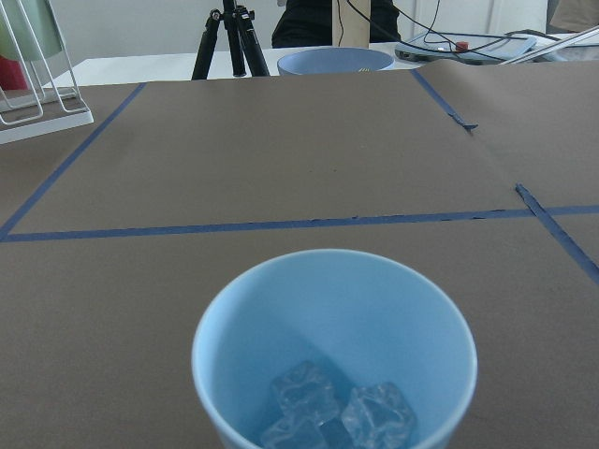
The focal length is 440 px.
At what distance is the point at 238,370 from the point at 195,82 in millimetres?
573

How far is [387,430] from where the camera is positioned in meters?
0.153

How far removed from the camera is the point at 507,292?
10.08 inches

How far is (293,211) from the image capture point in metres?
0.339

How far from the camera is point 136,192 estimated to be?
0.375 metres

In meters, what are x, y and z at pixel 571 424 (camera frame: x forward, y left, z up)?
(0.187, -0.118, -0.086)

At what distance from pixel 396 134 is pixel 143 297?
30.5 centimetres

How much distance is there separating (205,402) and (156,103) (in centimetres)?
52.8

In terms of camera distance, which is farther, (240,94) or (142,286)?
(240,94)

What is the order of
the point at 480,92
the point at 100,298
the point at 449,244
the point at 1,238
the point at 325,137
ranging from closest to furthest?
the point at 100,298 → the point at 449,244 → the point at 1,238 → the point at 325,137 → the point at 480,92

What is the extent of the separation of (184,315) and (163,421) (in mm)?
66

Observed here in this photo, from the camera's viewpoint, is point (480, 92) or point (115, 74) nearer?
point (480, 92)

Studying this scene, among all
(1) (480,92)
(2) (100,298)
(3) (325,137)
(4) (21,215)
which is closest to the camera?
(2) (100,298)

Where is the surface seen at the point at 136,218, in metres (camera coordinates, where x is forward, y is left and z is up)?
(0.341, 0.128, 0.007)

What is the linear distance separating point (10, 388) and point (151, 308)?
78 millimetres

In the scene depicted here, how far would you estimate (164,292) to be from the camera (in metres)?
0.270

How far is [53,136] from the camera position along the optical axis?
1.617ft

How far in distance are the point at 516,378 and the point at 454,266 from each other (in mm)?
84

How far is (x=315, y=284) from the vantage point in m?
0.158

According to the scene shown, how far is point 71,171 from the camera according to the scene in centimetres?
41.4

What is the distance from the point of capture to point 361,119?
492 millimetres

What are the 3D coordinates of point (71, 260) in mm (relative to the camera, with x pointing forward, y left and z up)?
(300, 158, -23)

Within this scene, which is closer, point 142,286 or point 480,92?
point 142,286
